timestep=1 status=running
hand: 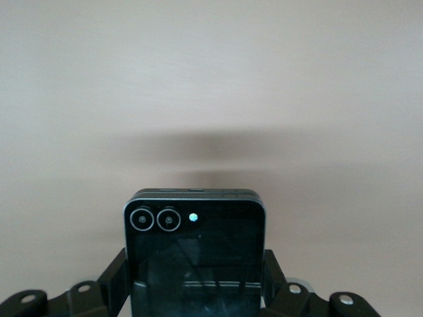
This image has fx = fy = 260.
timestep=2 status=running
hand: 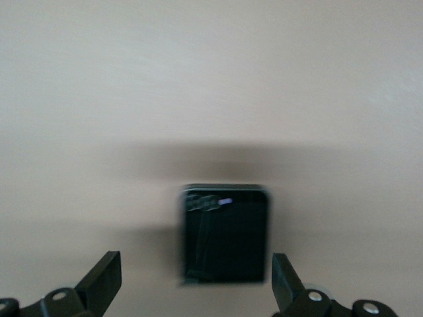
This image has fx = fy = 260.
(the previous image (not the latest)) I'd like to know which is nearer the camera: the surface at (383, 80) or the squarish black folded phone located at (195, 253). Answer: Comparing the surface at (383, 80) and the squarish black folded phone located at (195, 253), the smaller distance from the camera belongs to the squarish black folded phone located at (195, 253).
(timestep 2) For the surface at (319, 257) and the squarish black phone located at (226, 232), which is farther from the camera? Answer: Between the surface at (319, 257) and the squarish black phone located at (226, 232), the one lying at greater depth is the surface at (319, 257).
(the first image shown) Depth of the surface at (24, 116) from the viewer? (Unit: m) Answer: The surface at (24, 116) is at a depth of 0.238 m.
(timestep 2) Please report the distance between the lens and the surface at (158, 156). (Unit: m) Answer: The distance between the lens and the surface at (158, 156) is 0.209 m.
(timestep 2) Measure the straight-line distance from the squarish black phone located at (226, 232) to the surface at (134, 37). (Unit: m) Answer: The distance separating the squarish black phone located at (226, 232) and the surface at (134, 37) is roughly 0.162 m.
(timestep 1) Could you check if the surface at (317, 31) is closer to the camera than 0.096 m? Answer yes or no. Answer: No.
